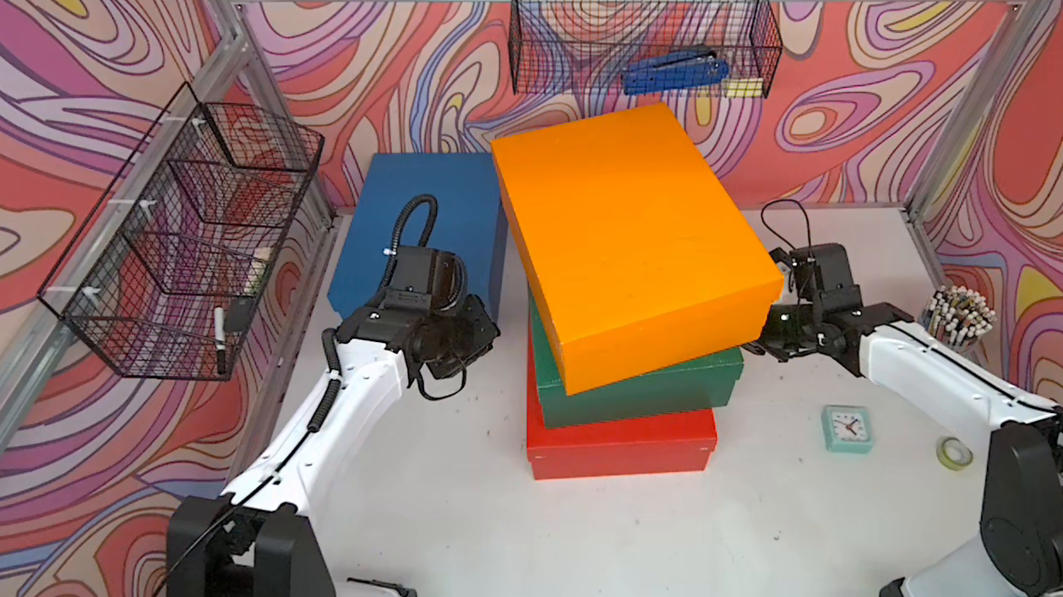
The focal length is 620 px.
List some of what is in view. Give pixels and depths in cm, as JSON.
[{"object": "blue stapler in basket", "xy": [678, 70], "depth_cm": 83.0}, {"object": "small mint green clock", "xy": [846, 430], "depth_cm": 91.4}]
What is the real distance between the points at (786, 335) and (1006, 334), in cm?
49.7
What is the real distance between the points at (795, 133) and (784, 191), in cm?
14.0
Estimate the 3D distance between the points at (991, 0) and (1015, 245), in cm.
38.0
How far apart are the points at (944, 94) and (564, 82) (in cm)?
66.1
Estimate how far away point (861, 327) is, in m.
0.642
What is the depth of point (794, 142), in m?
1.164
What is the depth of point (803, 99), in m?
1.090
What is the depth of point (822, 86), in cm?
106.7
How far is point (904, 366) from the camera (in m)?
0.584
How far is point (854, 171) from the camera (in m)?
1.221
